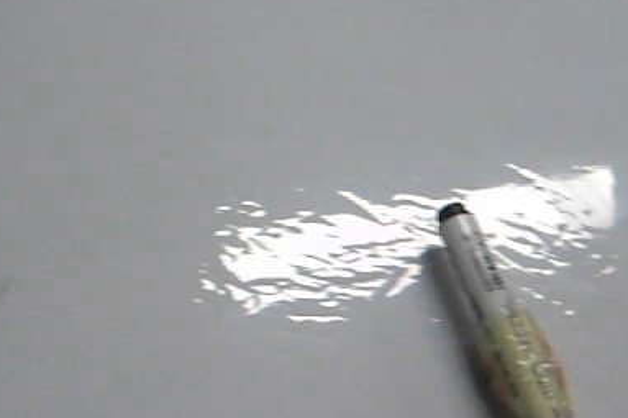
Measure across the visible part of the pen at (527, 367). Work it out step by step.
True size ≈ 2.2 cm
Opposite edges: (501, 380), (553, 356)
Apparent size = √((553 − 501)² + (380 − 356)²) = 57 px
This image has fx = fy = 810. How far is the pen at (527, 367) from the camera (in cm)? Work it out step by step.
Depth = focal length × true size ÷ apparent size = 810 × 2.2 ÷ 57 = 31.3 cm
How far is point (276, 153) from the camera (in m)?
0.34
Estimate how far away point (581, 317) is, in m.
0.33
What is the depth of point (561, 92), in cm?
37.3
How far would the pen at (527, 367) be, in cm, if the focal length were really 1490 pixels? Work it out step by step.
Depth = focal length × true size ÷ apparent size = 1490 × 2.2 ÷ 57 = 57.5 cm
